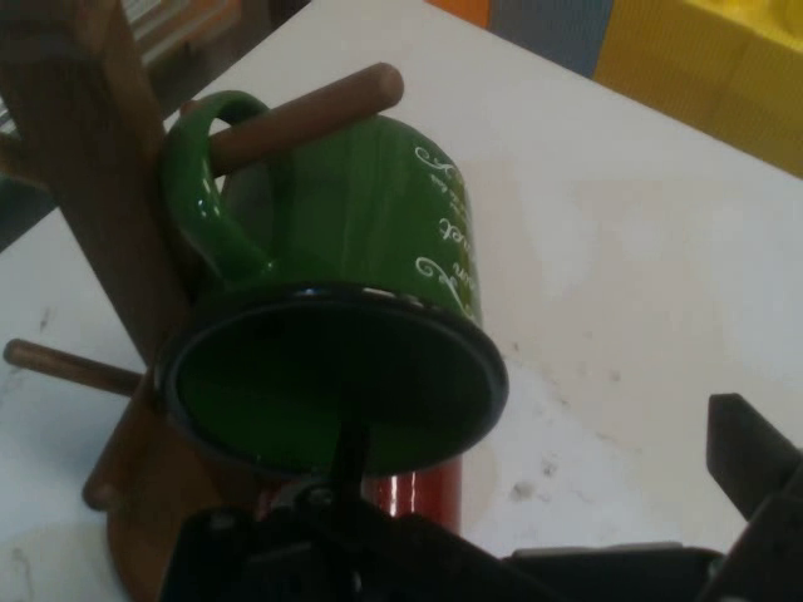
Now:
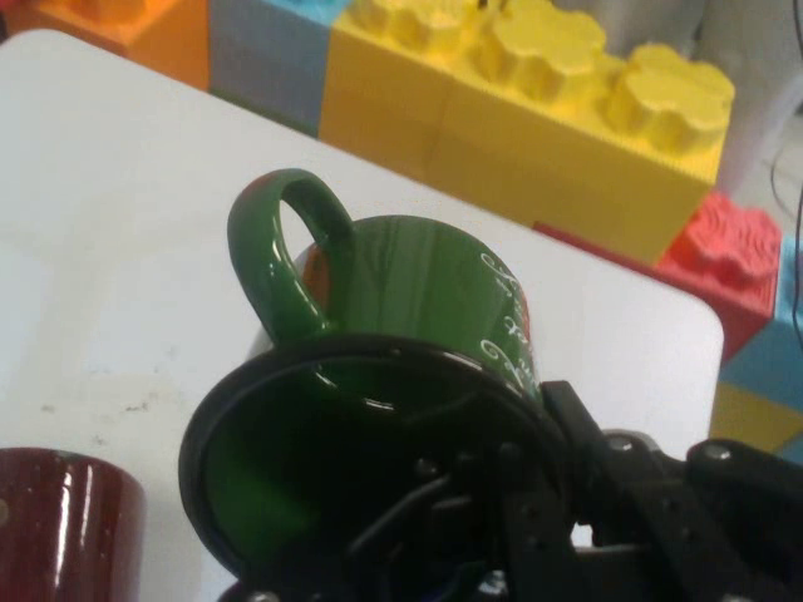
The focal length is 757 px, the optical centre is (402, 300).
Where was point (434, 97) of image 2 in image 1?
[727, 51]
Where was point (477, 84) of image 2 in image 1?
[779, 40]
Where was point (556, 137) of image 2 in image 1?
out of view
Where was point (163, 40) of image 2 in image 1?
out of view
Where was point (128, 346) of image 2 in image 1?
hidden
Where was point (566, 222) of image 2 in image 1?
out of view
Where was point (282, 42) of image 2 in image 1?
out of view
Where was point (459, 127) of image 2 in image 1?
[750, 85]
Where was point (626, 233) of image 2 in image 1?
out of view
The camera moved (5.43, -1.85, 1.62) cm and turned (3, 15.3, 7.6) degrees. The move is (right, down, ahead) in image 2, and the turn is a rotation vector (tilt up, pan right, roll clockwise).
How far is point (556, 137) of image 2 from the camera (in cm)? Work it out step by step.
In image 1: out of view, so can't triangulate
Depth ≈ 102.6 cm
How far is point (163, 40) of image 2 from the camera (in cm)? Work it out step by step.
In image 1: out of view, so can't triangulate
Depth ≈ 98.4 cm
